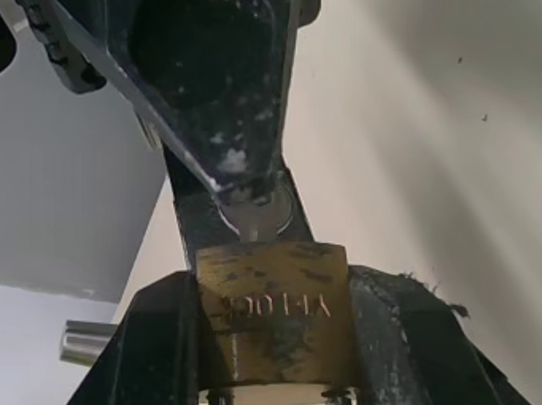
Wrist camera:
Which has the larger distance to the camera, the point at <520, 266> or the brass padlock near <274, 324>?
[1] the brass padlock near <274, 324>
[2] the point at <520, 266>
2
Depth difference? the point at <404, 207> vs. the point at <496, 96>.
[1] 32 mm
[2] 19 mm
1
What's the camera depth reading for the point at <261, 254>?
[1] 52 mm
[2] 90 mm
2
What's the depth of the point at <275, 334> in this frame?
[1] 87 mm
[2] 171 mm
1
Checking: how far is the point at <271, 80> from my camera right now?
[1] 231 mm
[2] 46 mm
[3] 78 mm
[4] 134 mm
3
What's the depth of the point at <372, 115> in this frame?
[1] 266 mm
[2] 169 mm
1
